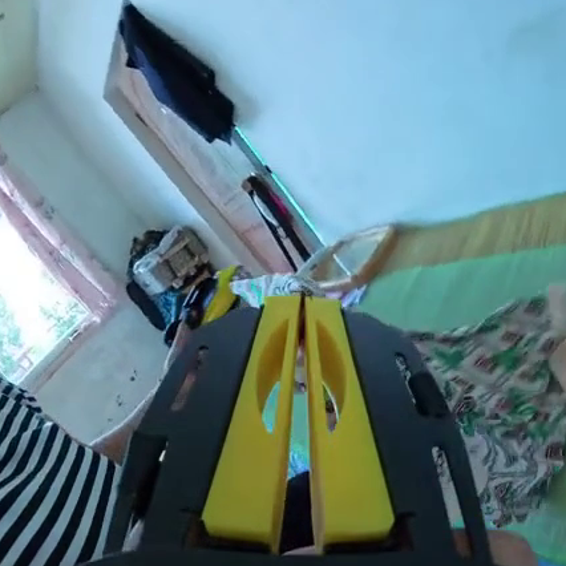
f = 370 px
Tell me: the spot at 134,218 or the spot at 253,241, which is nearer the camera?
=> the spot at 253,241
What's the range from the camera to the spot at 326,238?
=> roughly 2.10 m
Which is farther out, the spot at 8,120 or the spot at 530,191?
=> the spot at 8,120
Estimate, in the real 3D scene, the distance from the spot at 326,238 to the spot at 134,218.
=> roughly 2.38 m
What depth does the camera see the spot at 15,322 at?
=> roughly 3.23 m
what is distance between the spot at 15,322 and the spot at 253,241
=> roughly 2.61 m
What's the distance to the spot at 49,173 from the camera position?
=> roughly 3.27 m
